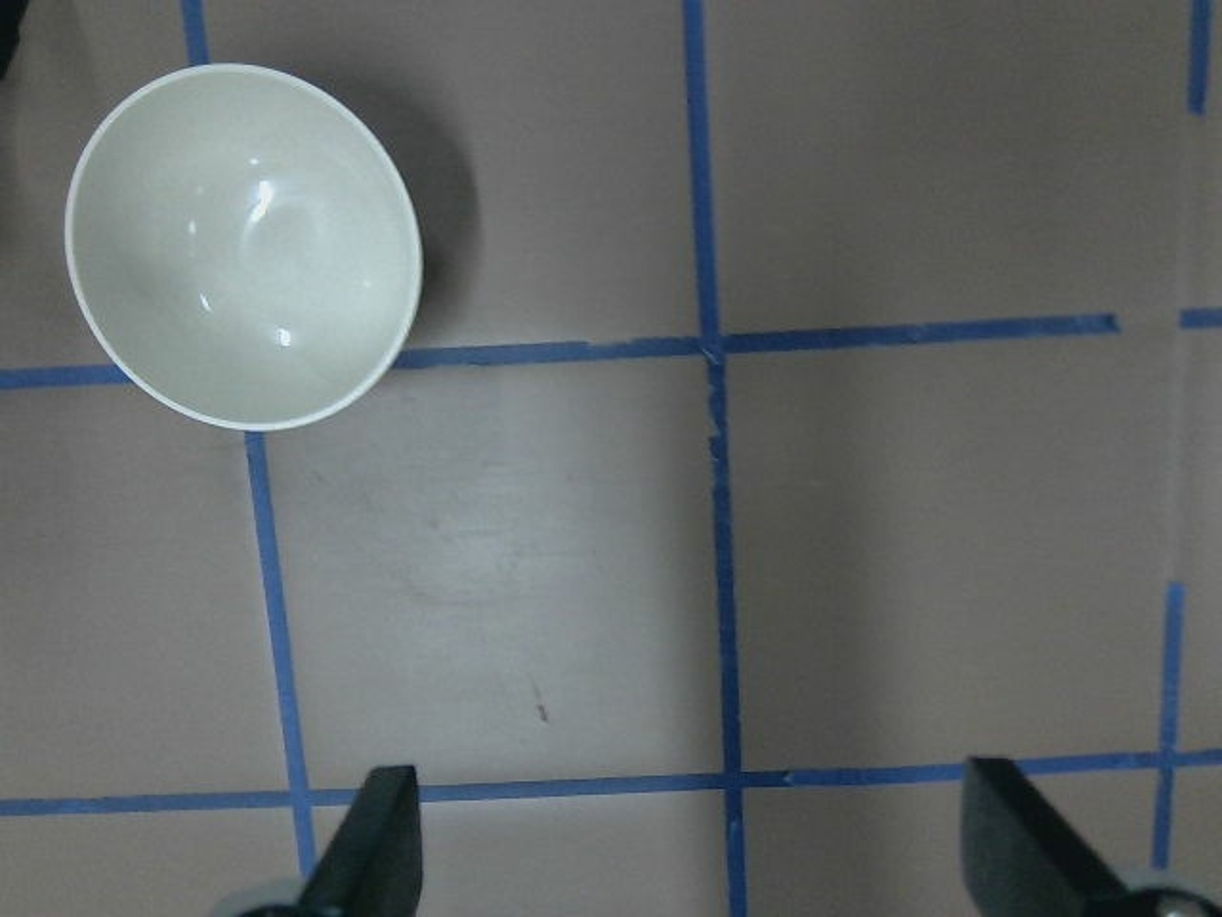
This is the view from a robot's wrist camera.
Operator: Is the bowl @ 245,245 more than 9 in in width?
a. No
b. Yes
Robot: a.
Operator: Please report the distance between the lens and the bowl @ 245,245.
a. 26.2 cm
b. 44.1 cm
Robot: b.
